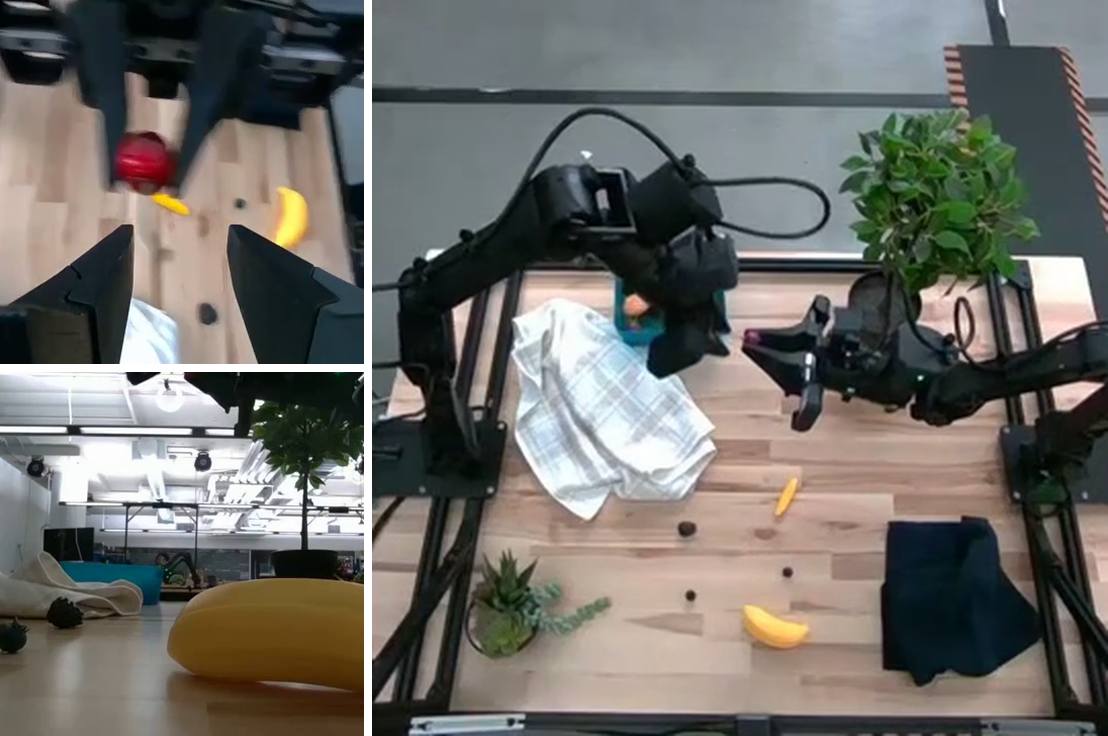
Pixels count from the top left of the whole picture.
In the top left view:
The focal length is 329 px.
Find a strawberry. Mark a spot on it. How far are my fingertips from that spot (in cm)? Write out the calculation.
Where the fingertips would meet: pixel (186, 242), depth ≈ 11.0 cm
Strawberry: pixel (141, 160), depth ≈ 11.7 cm
Forward = object depth - fingertip depth = 11.7 - 11.0 = 0.7 cm
Right of the fingertips ≈ -1.5 cm
Down from the fingertips ≈ -2.8 cm
Straight-line distance = √(forward² + right² + down²) = √(0.7² + (-1.5)² + (-2.8)²) = 3.3 cm
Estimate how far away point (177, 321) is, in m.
0.43
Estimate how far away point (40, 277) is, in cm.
40.5
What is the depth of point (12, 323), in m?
0.04
